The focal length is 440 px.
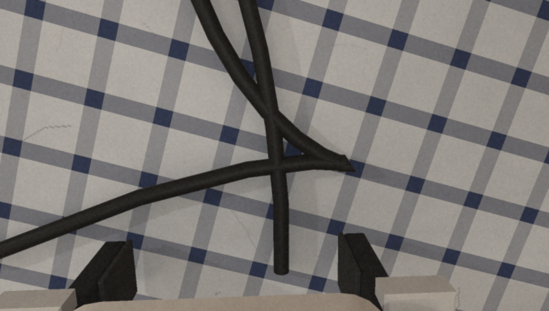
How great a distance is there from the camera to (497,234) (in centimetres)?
16.4

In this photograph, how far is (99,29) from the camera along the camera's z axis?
5.53 inches

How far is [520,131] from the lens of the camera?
0.156 metres

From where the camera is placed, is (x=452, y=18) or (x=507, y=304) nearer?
(x=452, y=18)

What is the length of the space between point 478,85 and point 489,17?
0.022 meters

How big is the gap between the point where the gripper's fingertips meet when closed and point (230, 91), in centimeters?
5.9

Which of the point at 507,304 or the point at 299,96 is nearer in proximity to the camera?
the point at 299,96

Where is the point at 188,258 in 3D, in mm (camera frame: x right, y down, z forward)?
(-31, 37, 159)

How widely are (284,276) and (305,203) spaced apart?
1.16 inches

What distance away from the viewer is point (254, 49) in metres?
0.140

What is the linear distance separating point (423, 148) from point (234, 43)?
2.95 inches

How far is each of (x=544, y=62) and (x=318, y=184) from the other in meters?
0.088

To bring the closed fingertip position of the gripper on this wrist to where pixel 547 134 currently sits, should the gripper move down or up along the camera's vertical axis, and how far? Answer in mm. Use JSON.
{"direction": "up", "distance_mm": 45}

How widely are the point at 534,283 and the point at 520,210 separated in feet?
0.102

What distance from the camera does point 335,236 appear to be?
0.527 feet

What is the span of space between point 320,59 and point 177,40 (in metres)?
0.047

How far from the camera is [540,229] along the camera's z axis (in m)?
0.165

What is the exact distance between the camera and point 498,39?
14.8 cm

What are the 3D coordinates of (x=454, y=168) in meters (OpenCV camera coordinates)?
(0.065, 0.005, 0.157)

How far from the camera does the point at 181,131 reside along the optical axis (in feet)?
0.489

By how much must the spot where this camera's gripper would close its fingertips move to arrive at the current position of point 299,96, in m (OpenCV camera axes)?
(0.022, -0.057, -0.006)

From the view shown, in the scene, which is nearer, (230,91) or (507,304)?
(230,91)

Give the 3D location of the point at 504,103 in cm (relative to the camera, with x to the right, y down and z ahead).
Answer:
(8.0, -1.8, 15.3)

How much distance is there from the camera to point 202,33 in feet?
0.467
